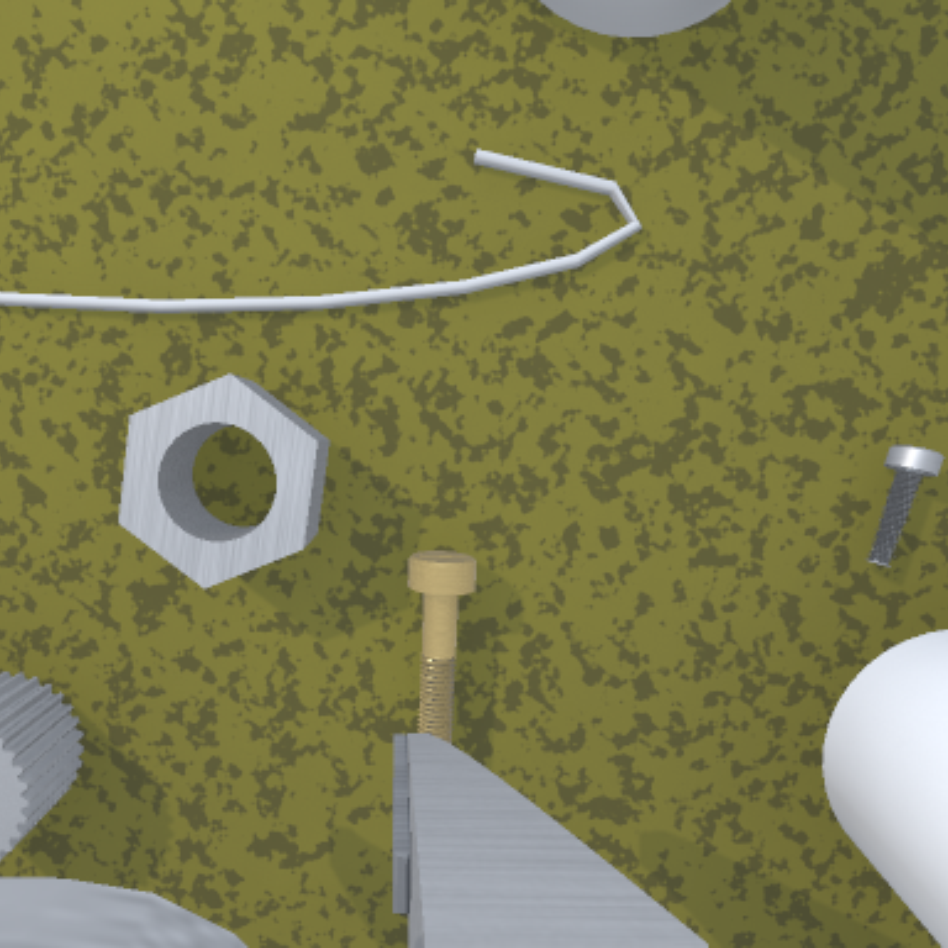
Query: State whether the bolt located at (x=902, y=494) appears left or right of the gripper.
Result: Right
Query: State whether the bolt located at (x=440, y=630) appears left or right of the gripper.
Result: Right
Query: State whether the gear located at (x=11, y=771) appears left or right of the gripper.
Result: Left
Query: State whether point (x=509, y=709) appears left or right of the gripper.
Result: Right
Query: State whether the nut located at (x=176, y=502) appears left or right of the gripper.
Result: Left
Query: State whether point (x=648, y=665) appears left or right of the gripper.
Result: Right
